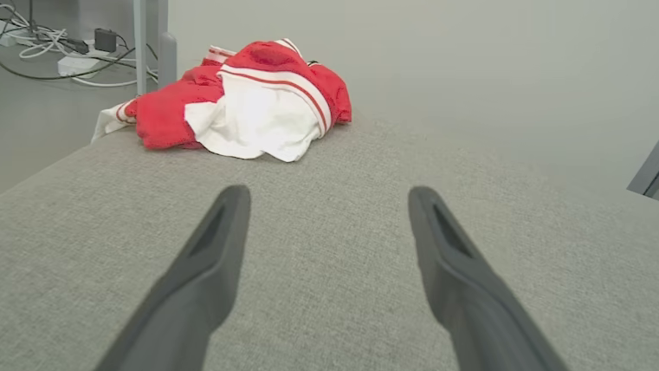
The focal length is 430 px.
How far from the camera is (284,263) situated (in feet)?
0.860

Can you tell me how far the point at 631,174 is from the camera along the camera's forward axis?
0.699 metres

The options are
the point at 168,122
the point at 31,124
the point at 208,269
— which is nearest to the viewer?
the point at 208,269

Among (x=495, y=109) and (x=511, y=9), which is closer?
(x=511, y=9)

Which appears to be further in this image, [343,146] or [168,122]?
[343,146]

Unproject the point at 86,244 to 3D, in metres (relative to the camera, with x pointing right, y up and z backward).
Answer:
(-0.145, -0.035, -0.257)

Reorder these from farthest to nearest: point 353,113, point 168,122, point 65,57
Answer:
point 65,57
point 353,113
point 168,122

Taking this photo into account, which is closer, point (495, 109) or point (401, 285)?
point (401, 285)

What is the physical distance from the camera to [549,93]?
27.12 inches

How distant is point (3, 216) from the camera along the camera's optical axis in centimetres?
26.8

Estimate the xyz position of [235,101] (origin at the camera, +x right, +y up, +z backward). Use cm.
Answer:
(-8.2, 7.4, -37.2)

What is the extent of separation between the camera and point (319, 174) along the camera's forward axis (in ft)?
1.142

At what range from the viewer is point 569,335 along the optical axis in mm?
249

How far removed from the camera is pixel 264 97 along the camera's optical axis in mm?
384

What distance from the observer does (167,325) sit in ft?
0.219

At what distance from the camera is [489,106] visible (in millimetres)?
737

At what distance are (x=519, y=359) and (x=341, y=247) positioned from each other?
220 millimetres

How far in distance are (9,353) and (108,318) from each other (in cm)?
4.3

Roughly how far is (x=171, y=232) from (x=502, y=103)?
633mm

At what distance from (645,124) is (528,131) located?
177 mm

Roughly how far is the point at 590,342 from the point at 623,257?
11.0 centimetres

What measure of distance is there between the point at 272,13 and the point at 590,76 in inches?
22.61

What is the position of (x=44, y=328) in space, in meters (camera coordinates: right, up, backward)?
(-0.140, -0.071, -0.211)
